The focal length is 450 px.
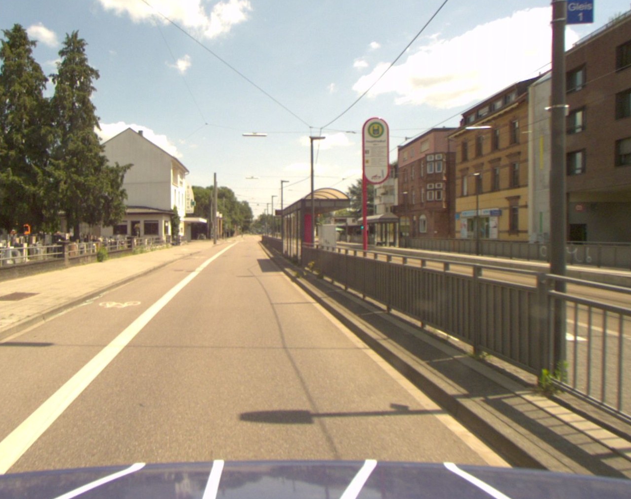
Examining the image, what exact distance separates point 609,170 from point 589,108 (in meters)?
4.68

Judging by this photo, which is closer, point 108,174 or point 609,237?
point 108,174

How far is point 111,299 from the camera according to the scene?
10.7 m

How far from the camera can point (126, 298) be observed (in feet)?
35.5

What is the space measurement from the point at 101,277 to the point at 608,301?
47.4 feet

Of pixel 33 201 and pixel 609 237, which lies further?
pixel 609 237

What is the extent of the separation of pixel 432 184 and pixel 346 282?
52600 mm

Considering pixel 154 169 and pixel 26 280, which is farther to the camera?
pixel 154 169

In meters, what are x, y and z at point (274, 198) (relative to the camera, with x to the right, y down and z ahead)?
(-4.13, -4.58, 40.43)

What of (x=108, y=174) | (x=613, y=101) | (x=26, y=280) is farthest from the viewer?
(x=613, y=101)

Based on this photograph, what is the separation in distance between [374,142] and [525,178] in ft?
119

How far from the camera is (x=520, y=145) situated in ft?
140

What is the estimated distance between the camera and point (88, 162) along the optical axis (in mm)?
27395

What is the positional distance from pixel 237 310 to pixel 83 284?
6.01 metres

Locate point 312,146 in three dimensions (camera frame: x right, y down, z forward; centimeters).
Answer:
(-31, -354, 1572)

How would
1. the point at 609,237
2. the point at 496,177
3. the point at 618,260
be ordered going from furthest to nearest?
the point at 496,177 → the point at 609,237 → the point at 618,260

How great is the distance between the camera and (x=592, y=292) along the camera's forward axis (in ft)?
49.3

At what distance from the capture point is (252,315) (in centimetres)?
892

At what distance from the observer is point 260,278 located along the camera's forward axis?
16.1 metres

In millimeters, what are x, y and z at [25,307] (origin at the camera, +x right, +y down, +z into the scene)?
(-6125, 1242, 8432)

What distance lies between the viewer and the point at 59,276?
14.1m

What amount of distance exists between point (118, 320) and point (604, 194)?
1518 inches

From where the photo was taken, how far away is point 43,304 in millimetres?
8926
